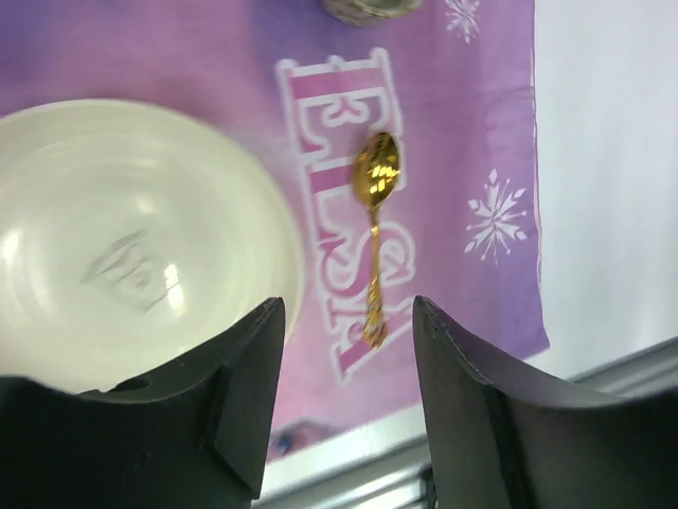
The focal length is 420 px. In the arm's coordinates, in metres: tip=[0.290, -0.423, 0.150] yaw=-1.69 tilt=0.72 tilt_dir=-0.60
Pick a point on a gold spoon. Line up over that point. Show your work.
Gold spoon: at (377, 164)
Spot straight below the gripper: (273, 240)
Error right in the image ≈ 0.072 m
Error up in the image ≈ 0.047 m
Image right, in the arm's axes = (cos(yaw), sin(yaw)) = (cos(-1.69), sin(-1.69)) = (-0.119, -0.993)
Image up, in the arm's axes = (-sin(yaw), cos(yaw)) = (0.993, -0.119)
Move = error right × image right + error up × image up = 0.072 × (-0.119, -0.993) + 0.047 × (0.993, -0.119) = (0.038, -0.077) m
New position = tip + move = (0.290, -0.423) + (0.038, -0.077) = (0.328, -0.500) m
Distance to move = √(0.038² + (-0.077)²) = 0.086 m
Lined up before moving (within 0.02 m)? 0.086 ≥ 0.02, so no
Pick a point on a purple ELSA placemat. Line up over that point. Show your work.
Purple ELSA placemat: at (298, 84)
Spot straight below the gripper: (273, 240)
Error right in the image ≈ 0.022 m
Error up in the image ≈ 0.096 m
Image right, in the arm's axes = (cos(yaw), sin(yaw)) = (cos(-1.69), sin(-1.69)) = (-0.119, -0.993)
Image up, in the arm's axes = (-sin(yaw), cos(yaw)) = (0.993, -0.119)
Move = error right × image right + error up × image up = 0.022 × (-0.119, -0.993) + 0.096 × (0.993, -0.119) = (0.093, -0.033) m
New position = tip + move = (0.290, -0.423) + (0.093, -0.033) = (0.383, -0.456) m
Distance to move = √(0.093² + (-0.033)²) = 0.099 m
Lined up before moving (within 0.02 m)? 0.099 ≥ 0.02, so no
